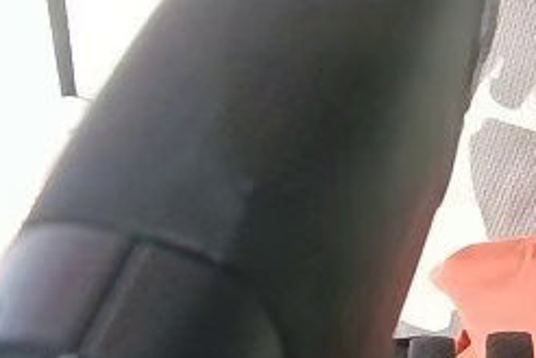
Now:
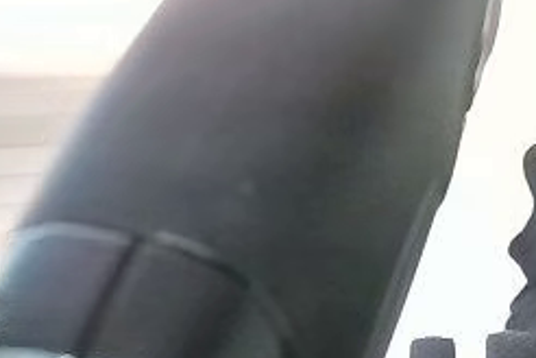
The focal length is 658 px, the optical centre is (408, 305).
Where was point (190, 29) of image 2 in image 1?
on the gripper
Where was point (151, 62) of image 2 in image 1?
on the gripper
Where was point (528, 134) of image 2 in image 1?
hidden
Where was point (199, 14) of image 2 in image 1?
on the gripper
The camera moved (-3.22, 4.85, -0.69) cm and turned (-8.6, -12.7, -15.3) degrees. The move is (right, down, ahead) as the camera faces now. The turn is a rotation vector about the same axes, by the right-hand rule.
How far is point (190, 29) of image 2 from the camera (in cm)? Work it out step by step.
In image 1: it moves with the camera, so can't triangulate
Estimated depth ≈ 5.8 cm
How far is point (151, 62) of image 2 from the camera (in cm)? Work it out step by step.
In image 1: it moves with the camera, so can't triangulate
Estimated depth ≈ 5.6 cm
